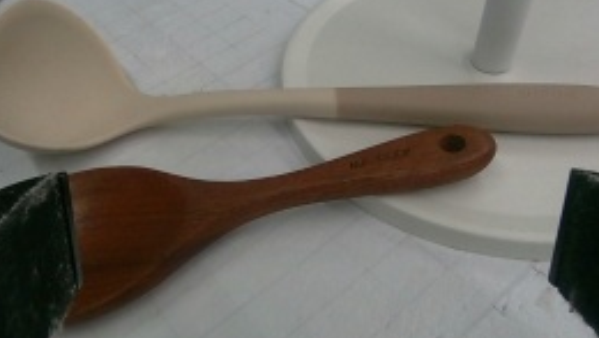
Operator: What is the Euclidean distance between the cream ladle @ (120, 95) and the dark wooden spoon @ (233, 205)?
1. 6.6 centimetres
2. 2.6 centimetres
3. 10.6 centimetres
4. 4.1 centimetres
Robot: 3
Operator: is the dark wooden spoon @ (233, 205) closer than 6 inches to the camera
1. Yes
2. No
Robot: 2
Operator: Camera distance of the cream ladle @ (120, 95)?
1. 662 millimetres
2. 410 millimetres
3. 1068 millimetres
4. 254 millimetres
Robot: 4
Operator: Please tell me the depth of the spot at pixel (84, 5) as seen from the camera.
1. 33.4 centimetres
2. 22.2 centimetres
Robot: 1
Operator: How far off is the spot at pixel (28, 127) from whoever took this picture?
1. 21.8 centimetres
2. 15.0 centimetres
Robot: 1
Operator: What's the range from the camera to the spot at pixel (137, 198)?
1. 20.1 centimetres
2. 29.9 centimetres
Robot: 1
